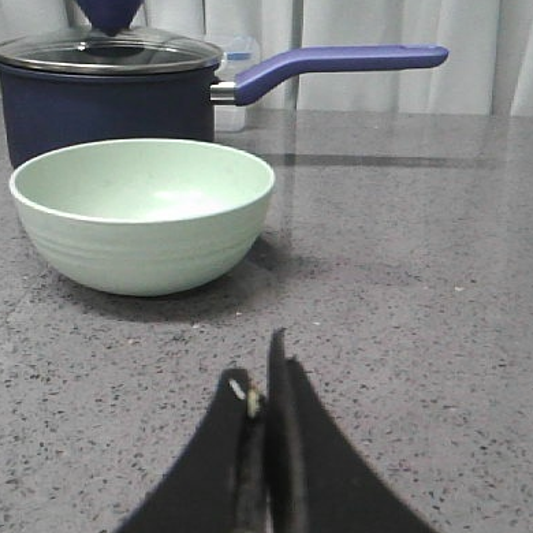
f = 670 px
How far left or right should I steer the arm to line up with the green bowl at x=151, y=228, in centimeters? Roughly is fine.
5 to the left
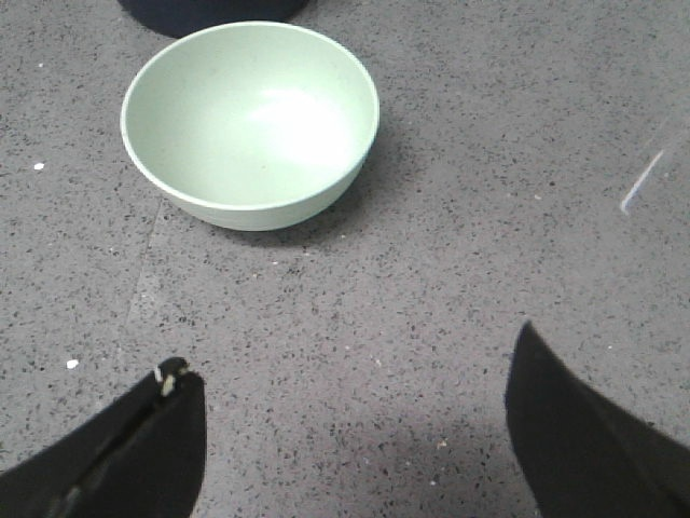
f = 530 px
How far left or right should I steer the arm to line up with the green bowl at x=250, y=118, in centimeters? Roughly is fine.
6 to the left
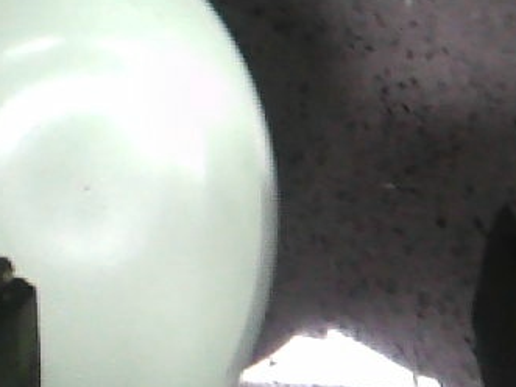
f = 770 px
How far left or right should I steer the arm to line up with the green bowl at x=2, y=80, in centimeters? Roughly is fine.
7 to the left
